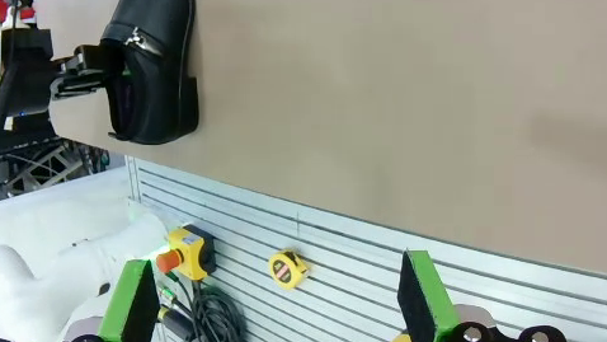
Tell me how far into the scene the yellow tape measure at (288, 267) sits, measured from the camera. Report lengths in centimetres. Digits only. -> 67.9
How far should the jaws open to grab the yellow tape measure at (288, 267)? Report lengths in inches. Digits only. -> 2.4
